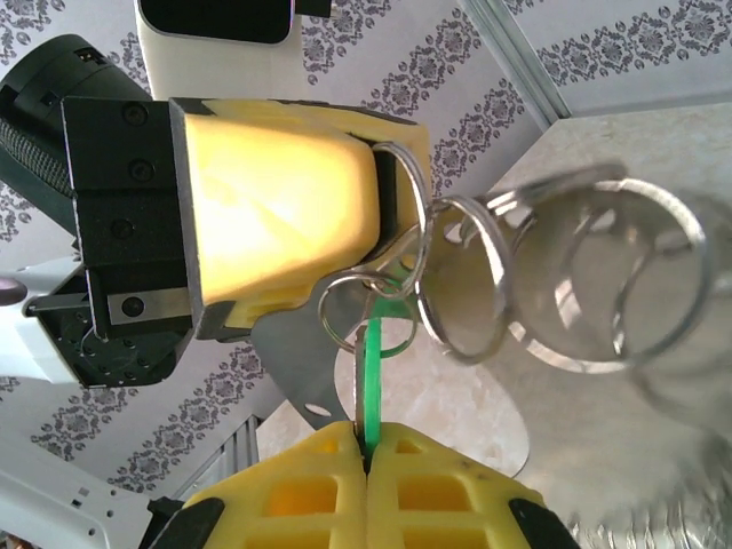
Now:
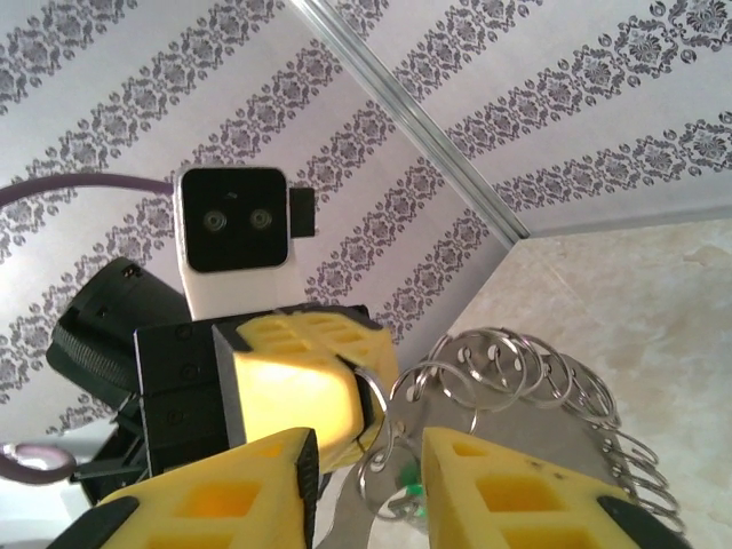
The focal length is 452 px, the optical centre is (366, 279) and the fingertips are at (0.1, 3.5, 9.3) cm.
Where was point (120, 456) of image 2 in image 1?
[80, 292]
